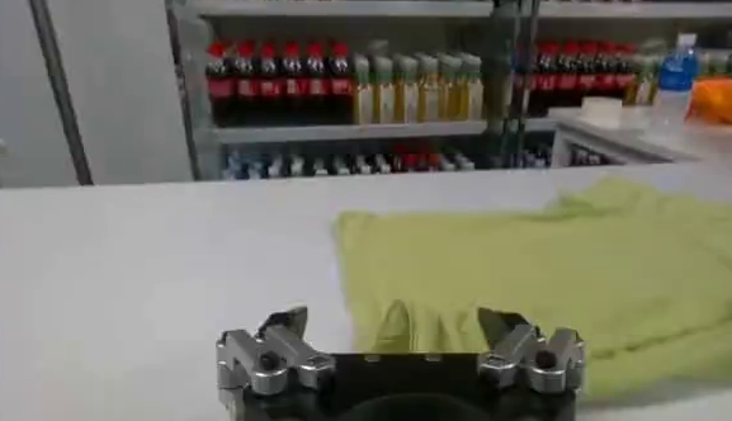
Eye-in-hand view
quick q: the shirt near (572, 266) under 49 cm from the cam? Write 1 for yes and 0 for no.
1

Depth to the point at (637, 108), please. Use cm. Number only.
127.6

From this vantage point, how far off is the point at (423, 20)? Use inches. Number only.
61.2

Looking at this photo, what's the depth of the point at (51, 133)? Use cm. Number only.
175.5

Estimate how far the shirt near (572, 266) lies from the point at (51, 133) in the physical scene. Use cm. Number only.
207.5

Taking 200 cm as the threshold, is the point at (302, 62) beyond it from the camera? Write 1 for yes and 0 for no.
0

